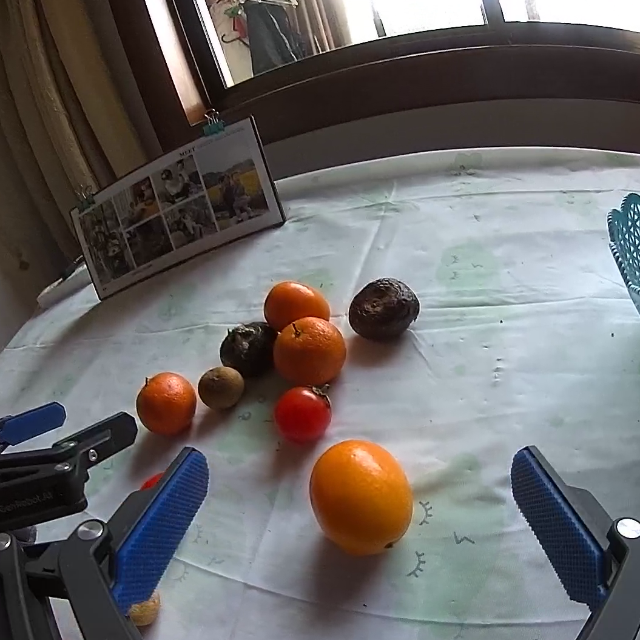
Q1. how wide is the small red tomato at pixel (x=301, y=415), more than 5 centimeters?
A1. no

